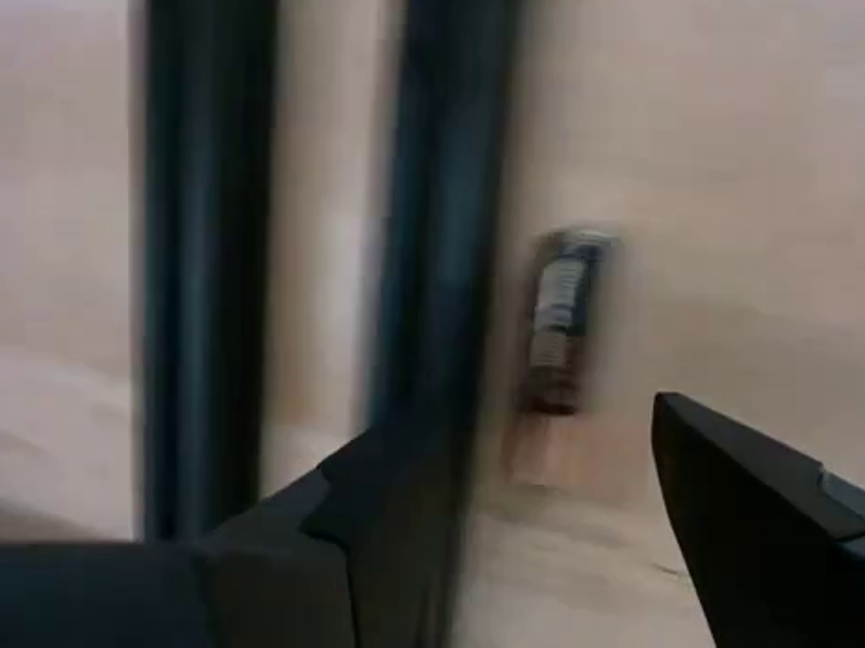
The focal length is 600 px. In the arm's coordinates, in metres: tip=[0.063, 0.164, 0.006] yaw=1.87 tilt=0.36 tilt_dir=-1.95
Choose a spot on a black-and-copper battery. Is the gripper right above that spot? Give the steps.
Black-and-copper battery: pixel (576, 249)
Going straight down, the gripper lands at: (574, 401)
Offset right in the image ≈ 0.000 m
Offset up in the image ≈ 0.031 m
Image right, in the arm's axes = (cos(yaw), sin(yaw)) = (cos(1.87), sin(1.87)) = (-0.295, 0.956)
Image up, in the arm's axes = (-sin(yaw), cos(yaw)) = (-0.956, -0.295)
Move = offset right * image right + offset up * image up = 0.000 * (-0.295, 0.956) + 0.031 * (-0.956, -0.295) = (-0.030, -0.009) m
Goal = tip + move = (0.063, 0.164) + (-0.030, -0.009) = (0.033, 0.155) m
Length of the move = sqrt((-0.030)^2 + (-0.009)^2) = 0.031 m
Lined up (within 0.02 m)? 0.031 >= 0.02, so no
